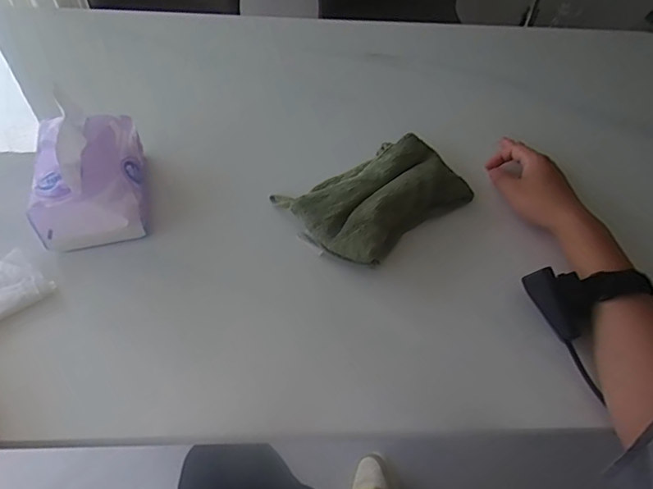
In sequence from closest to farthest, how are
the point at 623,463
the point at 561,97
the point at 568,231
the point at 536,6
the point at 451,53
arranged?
the point at 623,463 → the point at 568,231 → the point at 561,97 → the point at 451,53 → the point at 536,6

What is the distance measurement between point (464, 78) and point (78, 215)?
27.98 inches

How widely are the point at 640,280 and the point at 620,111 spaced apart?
0.269 metres

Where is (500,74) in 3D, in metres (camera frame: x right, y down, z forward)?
(0.290, -0.284, 0.805)

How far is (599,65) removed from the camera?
1.798ft

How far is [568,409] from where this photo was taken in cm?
43.7

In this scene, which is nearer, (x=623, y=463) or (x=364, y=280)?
(x=623, y=463)

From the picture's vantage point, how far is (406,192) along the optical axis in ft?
1.700

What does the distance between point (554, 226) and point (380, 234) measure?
0.184 metres

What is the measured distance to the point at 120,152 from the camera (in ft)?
1.715

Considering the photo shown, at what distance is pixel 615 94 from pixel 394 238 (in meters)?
0.320

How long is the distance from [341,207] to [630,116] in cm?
39.7

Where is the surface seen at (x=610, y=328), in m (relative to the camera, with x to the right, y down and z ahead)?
(0.253, 0.075, 0.430)

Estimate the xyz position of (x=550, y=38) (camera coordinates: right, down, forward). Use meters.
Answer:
(0.293, -0.269, 0.631)

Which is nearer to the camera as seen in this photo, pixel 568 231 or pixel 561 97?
pixel 568 231

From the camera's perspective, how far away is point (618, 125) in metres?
0.641

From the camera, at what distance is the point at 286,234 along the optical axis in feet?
1.760

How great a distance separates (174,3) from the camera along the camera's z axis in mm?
1334

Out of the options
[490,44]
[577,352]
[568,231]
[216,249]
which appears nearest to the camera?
[577,352]

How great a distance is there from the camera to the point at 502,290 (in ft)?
1.610

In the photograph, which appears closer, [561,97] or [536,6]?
[561,97]

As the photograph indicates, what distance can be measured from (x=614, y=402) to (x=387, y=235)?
0.834ft

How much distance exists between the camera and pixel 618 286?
432 mm
